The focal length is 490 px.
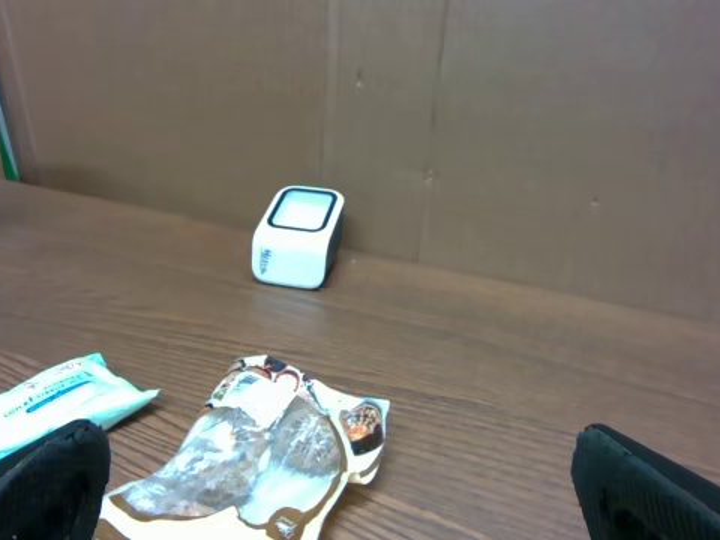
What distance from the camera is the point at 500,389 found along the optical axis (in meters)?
0.42

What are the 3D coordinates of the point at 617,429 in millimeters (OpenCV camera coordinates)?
(199, 124, 382)

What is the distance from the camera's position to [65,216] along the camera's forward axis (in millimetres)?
743

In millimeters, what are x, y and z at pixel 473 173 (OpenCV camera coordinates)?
(136, -117, 590)

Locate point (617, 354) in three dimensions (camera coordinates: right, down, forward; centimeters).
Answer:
(24.9, 8.2, 47.8)

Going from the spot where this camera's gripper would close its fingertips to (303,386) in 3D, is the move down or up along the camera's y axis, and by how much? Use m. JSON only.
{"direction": "down", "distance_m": 0.050}

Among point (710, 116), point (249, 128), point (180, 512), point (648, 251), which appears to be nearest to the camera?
point (180, 512)

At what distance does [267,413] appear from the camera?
0.33 m

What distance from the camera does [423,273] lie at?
2.051ft

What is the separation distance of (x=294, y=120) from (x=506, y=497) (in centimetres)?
52.1

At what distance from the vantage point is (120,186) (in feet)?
2.75

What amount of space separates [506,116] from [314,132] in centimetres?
24.7

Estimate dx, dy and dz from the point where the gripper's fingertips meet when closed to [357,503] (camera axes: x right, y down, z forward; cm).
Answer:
(0.2, 11.2, 21.0)

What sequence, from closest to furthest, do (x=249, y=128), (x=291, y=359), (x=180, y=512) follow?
(x=180, y=512) < (x=291, y=359) < (x=249, y=128)

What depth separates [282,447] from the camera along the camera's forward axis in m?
0.31

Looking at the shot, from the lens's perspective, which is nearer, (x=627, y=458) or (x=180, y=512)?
(x=627, y=458)

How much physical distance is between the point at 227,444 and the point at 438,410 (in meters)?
0.17

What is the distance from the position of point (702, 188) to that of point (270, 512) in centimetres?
51.4

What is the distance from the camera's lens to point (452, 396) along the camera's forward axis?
405 mm

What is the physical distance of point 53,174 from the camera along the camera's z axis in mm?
900

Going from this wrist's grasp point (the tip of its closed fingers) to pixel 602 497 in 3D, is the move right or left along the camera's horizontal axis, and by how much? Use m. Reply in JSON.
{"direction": "right", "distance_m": 0.046}

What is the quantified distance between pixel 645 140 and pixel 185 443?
517 millimetres

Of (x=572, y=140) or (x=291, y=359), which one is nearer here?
(x=291, y=359)

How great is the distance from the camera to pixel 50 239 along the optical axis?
0.66 meters

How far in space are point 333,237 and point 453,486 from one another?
1.077ft

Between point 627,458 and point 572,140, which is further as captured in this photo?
point 572,140

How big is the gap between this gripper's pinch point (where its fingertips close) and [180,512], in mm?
211
